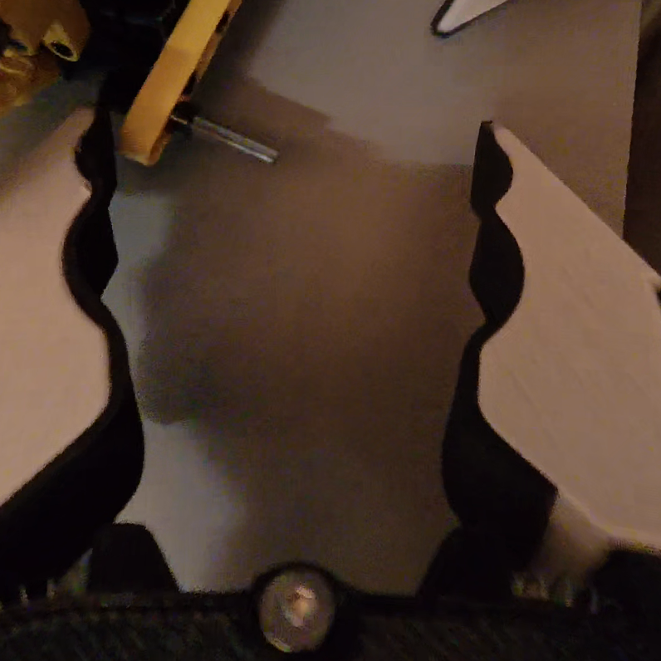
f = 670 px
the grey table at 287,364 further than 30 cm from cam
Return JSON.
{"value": false}
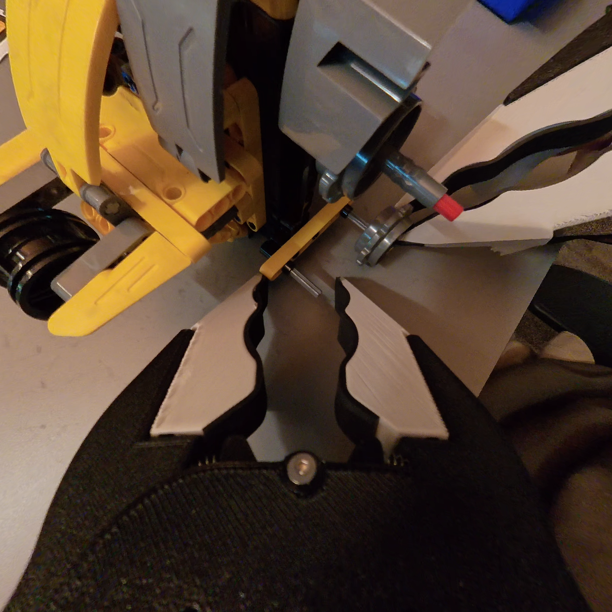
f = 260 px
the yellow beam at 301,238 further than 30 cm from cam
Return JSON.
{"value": false}
